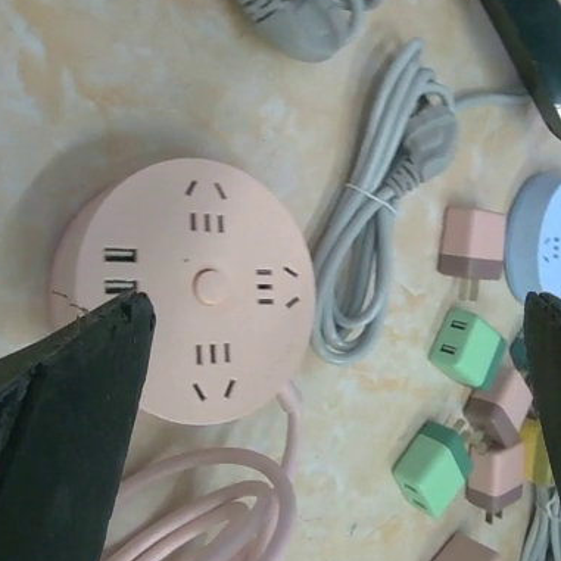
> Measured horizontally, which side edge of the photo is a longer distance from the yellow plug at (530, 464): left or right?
Left
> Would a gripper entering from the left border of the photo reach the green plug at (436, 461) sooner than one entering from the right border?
No
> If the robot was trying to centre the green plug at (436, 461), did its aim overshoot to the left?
Yes
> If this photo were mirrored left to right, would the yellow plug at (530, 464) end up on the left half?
Yes
